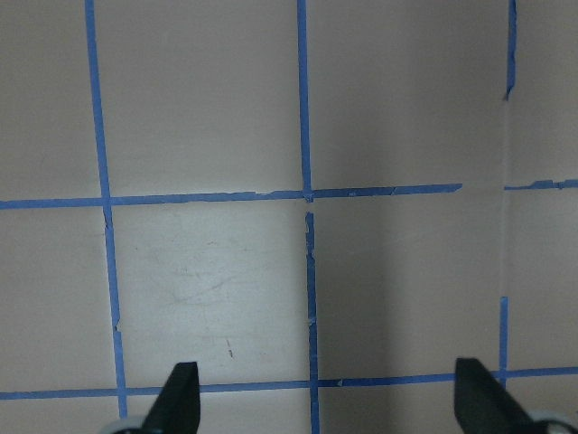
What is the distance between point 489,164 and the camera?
0.504m

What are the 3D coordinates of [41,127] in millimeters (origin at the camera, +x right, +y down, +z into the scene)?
(-293, -104, 486)

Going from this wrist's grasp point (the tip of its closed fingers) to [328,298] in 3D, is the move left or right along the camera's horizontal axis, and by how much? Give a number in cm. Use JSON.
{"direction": "right", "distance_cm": 3.2}

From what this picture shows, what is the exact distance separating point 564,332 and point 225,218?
454 mm

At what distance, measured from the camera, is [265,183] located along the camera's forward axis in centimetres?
50.0

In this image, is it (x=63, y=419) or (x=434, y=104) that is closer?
(x=434, y=104)

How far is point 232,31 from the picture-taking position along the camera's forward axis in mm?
479

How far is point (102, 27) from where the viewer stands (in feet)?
1.558

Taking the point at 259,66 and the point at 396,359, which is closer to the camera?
the point at 259,66

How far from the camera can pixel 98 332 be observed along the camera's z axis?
0.516 meters

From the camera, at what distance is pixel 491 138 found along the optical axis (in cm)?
50.1

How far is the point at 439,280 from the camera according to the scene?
51.9cm

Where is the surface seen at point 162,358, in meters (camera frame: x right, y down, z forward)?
(-0.164, 0.178, 0.522)

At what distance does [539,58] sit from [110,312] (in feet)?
1.965

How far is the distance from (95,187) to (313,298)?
295 millimetres

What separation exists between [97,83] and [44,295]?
0.861ft

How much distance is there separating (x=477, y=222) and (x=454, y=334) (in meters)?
0.143

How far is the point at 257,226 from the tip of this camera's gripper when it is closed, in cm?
35.2

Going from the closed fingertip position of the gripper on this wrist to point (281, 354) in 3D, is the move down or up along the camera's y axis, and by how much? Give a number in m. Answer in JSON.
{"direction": "down", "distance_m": 0.115}

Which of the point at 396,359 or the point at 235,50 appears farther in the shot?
the point at 396,359

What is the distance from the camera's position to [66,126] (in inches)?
19.15

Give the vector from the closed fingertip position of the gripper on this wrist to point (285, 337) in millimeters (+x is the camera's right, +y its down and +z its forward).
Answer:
(-21, 93, 362)

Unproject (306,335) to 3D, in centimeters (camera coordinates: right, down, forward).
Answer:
(1.7, 15.0, 52.3)

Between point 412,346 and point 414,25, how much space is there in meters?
0.388

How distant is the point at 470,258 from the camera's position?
20.35 inches
